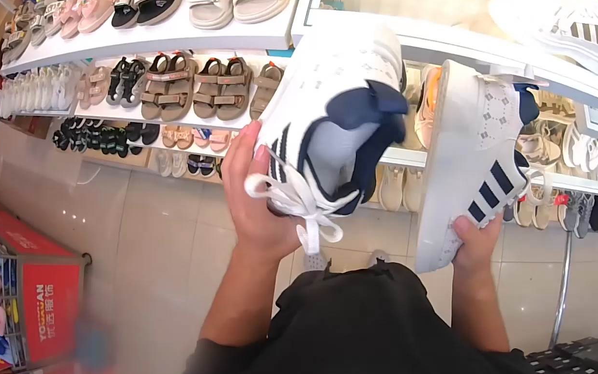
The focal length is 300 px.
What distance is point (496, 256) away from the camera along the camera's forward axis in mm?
1462

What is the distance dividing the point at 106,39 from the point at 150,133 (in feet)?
3.020

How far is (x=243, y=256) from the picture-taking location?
0.340 meters

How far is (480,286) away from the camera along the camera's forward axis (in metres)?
0.334

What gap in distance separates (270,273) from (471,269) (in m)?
0.258

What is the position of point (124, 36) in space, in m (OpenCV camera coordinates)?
(-0.321, -0.259, 0.416)

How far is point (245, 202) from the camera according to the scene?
0.956 feet

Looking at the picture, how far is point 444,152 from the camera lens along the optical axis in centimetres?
25.3

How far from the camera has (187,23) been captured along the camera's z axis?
1.232ft

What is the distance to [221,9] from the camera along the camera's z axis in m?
0.357

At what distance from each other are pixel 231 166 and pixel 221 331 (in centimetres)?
24.8

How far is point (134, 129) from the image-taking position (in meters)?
1.241

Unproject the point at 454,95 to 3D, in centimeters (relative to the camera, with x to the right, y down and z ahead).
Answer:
(13.3, -7.8, 22.3)

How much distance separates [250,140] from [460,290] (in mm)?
347

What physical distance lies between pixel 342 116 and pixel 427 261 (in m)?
0.250

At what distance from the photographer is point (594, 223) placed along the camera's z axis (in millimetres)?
1064

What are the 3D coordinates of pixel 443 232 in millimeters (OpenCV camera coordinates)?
(163, 54, 309)
